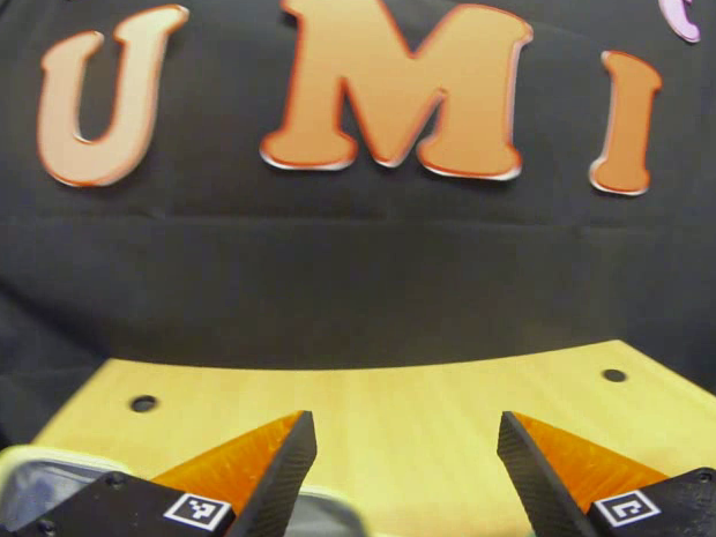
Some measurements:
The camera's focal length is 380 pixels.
Input: Check if the spot at (x=656, y=258) is closer to camera than the spot at (x=494, y=468). (Y/N)
Output: N
Input: Pick the nearer of the spot at (x=203, y=306) and the spot at (x=122, y=455).
Output: The spot at (x=122, y=455)
Input: which is nearer, the spot at (x=536, y=184) or the spot at (x=129, y=330)
Output: The spot at (x=536, y=184)
